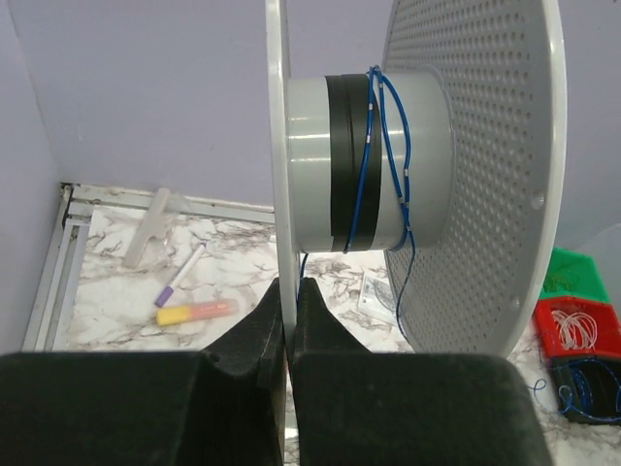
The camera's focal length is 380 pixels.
Operator: So which is further, the spot at (33, 120) or the spot at (412, 40)?
Robot: The spot at (33, 120)
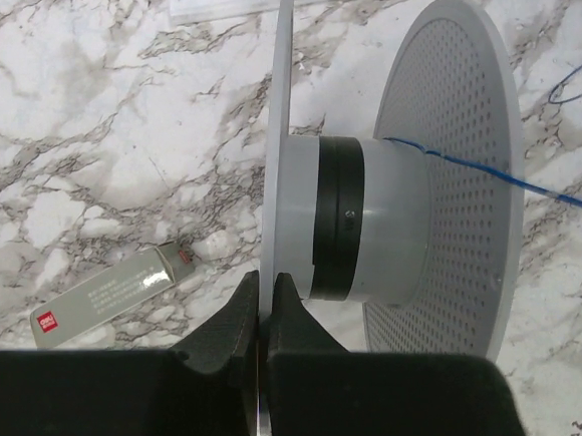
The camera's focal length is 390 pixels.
Operator: So which is further, the spot at (472, 124) or the spot at (15, 205)?
Robot: The spot at (15, 205)
